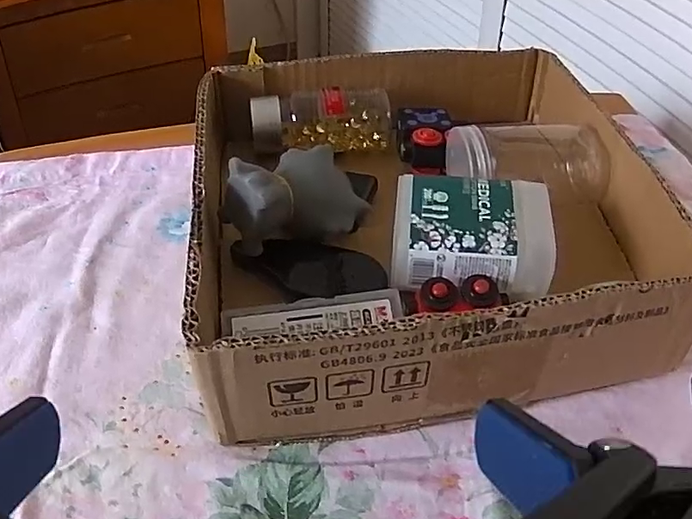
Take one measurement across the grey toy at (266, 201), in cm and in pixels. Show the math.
Real span ~ 7.3 cm
Edges: (221, 211), (350, 183)
Span in the image = sqrt((350 - 221)**2 + (211 - 183)**2) = 132 px
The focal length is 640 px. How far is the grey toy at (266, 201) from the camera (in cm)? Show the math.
Distance = focal length * real span / span in the image = 640 * 7.3 / 132 = 35.4 cm
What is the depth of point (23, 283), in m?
0.385
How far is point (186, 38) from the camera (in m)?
1.168
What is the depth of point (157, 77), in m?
1.208
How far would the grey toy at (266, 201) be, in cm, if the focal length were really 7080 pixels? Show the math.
Distance = focal length * real span / span in the image = 7080 * 7.3 / 132 = 391.5 cm
